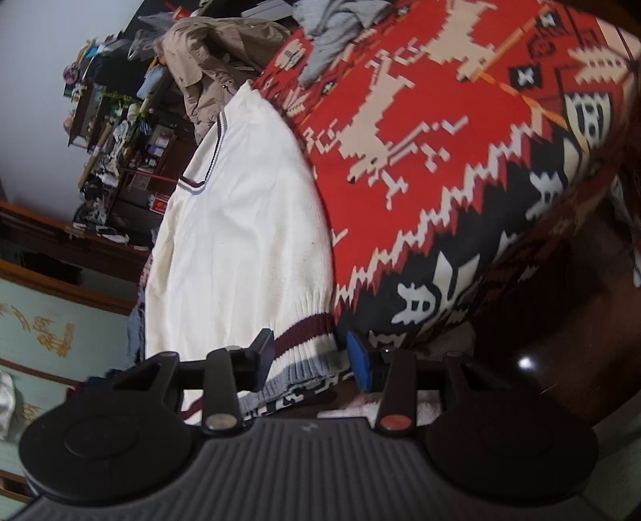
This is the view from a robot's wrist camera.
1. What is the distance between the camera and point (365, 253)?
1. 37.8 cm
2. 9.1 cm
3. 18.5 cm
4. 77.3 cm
3
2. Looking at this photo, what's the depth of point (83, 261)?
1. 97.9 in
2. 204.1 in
1
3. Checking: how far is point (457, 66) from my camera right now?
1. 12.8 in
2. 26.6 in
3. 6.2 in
3
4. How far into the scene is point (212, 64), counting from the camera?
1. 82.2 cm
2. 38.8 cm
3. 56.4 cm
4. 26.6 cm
1
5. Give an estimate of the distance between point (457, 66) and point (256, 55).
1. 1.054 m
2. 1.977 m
1
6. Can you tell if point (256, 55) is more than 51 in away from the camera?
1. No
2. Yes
1
